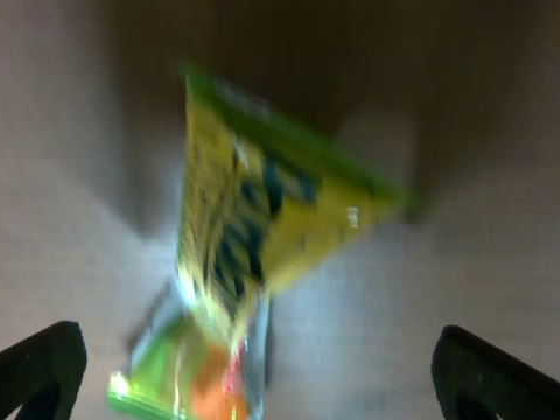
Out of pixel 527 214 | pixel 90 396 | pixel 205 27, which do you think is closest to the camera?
pixel 205 27

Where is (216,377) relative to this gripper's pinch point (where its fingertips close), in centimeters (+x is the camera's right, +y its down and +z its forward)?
(-1.0, 1.1, 0.5)

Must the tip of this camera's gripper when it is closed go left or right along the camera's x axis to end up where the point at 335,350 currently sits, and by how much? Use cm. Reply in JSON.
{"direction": "right", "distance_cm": 2.7}

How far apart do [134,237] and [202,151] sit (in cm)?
5.4

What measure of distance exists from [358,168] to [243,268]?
0.160 ft

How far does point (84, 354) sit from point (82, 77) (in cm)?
7.4

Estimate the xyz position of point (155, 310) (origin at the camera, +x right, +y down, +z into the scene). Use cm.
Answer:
(-4.4, 3.6, 13.2)

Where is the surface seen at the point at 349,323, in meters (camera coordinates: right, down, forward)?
(0.024, 0.040, 0.135)

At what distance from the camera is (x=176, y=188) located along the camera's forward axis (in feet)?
0.37

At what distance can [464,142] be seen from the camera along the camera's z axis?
0.11 meters

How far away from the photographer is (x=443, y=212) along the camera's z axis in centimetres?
11.6

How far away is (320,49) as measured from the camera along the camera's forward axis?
97 mm

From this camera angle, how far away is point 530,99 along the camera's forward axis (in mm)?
103

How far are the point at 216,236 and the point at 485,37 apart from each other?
0.268 feet

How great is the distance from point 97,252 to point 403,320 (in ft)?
0.35

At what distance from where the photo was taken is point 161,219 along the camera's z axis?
11.7 centimetres

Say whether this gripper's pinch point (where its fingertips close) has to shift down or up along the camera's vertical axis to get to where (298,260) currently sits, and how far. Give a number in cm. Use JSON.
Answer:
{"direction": "up", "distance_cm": 2.3}

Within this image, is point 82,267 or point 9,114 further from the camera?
point 82,267

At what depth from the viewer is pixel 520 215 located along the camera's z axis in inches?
4.61

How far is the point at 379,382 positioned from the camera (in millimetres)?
147

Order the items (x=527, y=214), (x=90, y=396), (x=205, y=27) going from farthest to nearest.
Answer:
(x=90, y=396) → (x=527, y=214) → (x=205, y=27)

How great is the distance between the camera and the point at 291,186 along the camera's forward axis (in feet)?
0.24

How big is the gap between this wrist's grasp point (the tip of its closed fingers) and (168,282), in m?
0.04

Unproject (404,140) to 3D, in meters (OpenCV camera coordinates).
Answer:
(0.034, -0.019, 0.107)

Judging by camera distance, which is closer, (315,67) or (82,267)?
(315,67)

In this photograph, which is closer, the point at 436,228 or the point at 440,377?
the point at 440,377

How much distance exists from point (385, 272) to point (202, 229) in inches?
2.66
